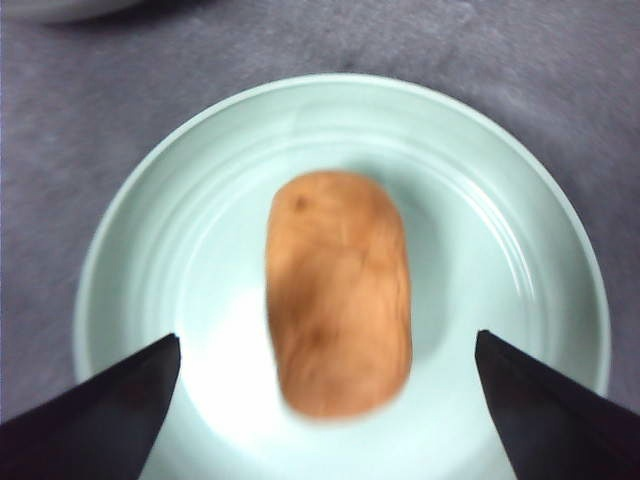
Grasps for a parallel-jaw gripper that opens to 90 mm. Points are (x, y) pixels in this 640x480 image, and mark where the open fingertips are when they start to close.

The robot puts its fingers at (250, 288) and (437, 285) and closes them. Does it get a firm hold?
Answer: Yes

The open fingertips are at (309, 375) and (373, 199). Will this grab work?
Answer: No

